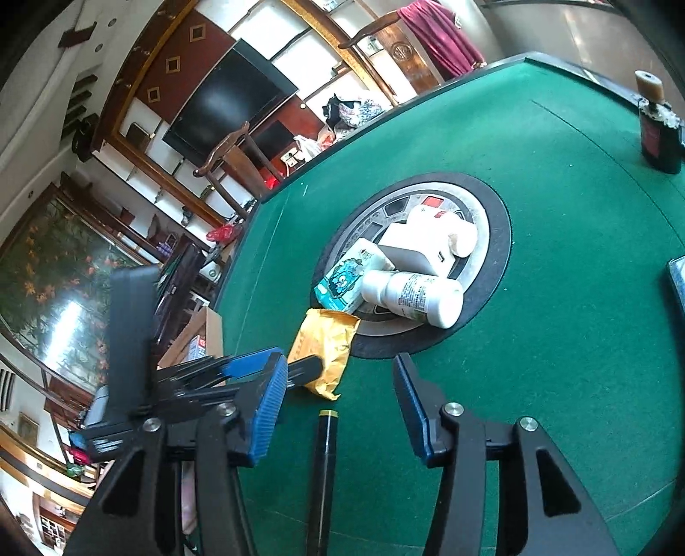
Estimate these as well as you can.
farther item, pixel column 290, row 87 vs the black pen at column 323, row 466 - Pixel column 290, row 87
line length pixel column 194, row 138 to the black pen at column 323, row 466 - 265.5 centimetres
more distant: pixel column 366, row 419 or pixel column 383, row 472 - Pixel column 366, row 419
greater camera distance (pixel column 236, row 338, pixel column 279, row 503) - Pixel column 236, row 338
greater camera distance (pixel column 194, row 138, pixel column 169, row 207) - Pixel column 169, row 207
